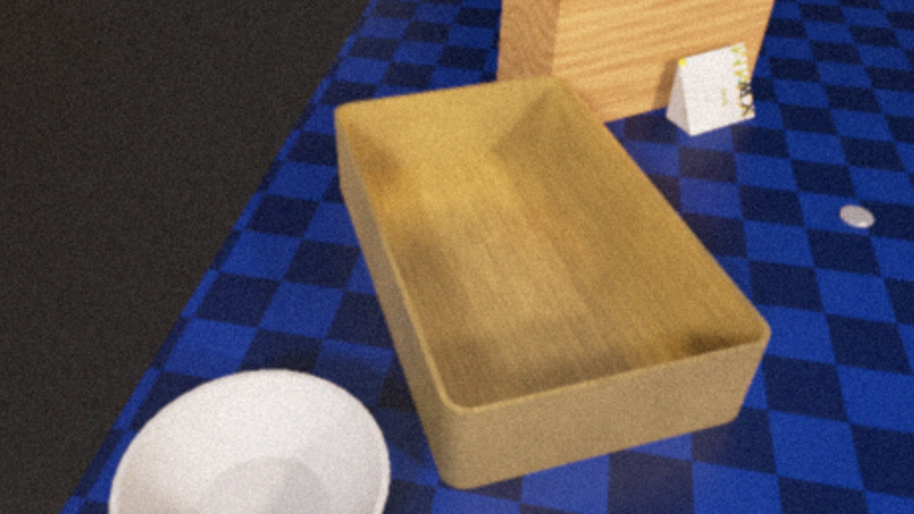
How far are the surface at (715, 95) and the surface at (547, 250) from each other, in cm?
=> 20.3cm
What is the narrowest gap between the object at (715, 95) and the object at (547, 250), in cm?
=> 9.7cm
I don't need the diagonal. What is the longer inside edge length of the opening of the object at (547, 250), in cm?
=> 24.2cm
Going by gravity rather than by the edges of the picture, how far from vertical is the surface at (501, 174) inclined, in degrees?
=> 90°
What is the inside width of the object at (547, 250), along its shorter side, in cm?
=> 14.8cm
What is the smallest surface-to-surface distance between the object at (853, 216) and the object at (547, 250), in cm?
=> 14.3cm
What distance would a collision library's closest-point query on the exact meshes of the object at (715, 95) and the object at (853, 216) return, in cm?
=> 10.9cm
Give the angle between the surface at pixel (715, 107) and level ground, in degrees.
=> 59°
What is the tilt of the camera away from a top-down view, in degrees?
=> 48°
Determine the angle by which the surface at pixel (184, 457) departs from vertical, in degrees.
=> 42°
